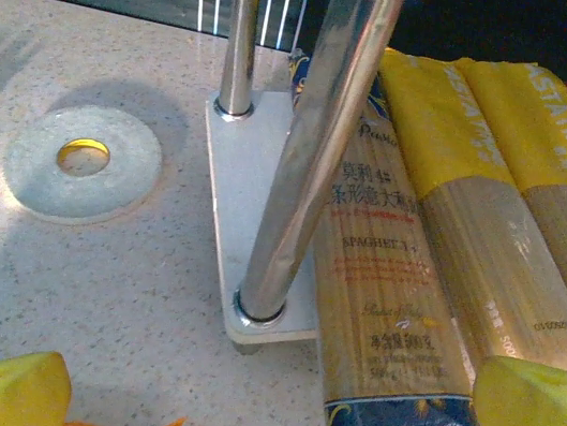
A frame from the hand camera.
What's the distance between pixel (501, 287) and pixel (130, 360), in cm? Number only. 22.8
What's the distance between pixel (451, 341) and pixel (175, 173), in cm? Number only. 24.9
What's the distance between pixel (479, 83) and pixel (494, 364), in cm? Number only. 32.4
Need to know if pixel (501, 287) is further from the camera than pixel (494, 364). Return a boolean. true
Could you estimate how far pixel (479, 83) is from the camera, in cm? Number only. 35.4
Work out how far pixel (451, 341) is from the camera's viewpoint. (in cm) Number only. 21.3
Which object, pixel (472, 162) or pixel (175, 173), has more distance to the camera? pixel (175, 173)
